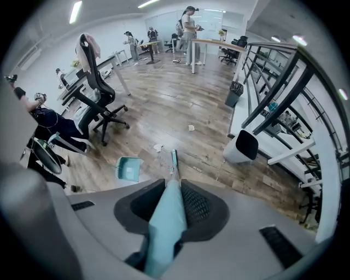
<question>how far away is the spot at (112,80) from the camera in this shot</question>
<answer>2.15 metres.</answer>
<question>How far apart, point to point, are the spot at (181,158) and the spot at (141,102)?</question>
<answer>1.11 metres</answer>
<question>In this picture, how far from the camera is the spot at (181,158)?</question>
<answer>0.80 metres, roughly.</answer>
<question>How far away does the spot at (141,102) sit from the point where this was shot?</question>
<answer>1.26 metres.</answer>
<question>In terms of depth, which comes first from the camera: the spot at (204,95) or the spot at (155,155)?</question>
<answer>That would be the spot at (155,155).</answer>
<question>Measure how far the spot at (166,124) and the spot at (149,96) are from each other.</question>
<answer>The distance is about 0.73 metres.</answer>
<question>How far away from the viewer does the spot at (149,96) sit?</question>
<answer>About 1.31 metres.</answer>
<question>The spot at (166,124) is how far from the camera?</question>
<answer>It's 1.00 metres away.</answer>
